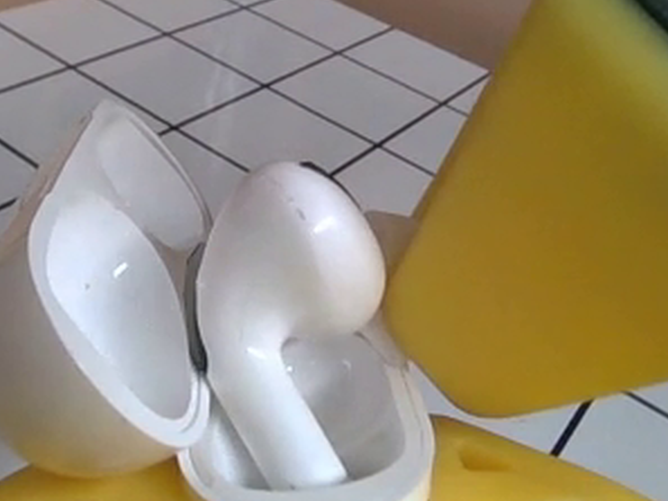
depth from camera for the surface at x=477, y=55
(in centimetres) 82.2 centimeters
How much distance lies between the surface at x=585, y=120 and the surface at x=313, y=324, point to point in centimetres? 2.8 centimeters
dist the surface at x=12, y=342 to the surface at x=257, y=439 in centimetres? 2.1 centimeters
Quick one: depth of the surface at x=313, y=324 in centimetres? 7.7 centimeters
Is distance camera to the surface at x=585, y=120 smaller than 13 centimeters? Yes
